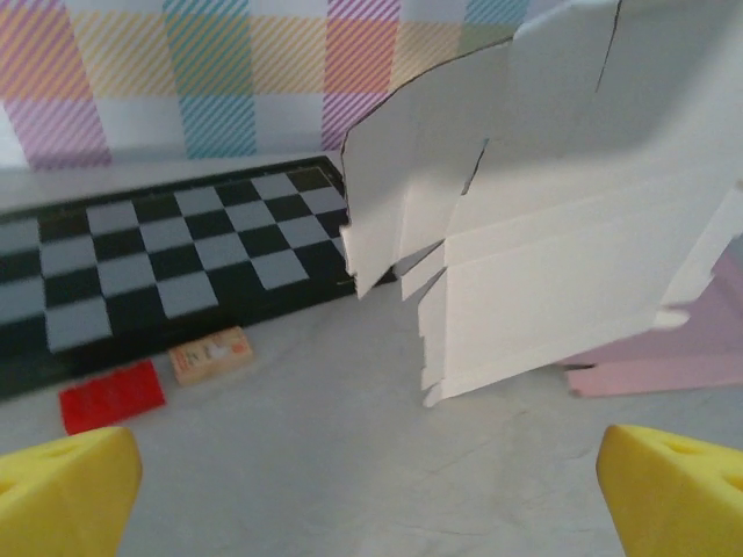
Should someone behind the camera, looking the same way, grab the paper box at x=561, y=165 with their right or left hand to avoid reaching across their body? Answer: right
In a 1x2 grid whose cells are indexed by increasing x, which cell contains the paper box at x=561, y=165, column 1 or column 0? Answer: column 1
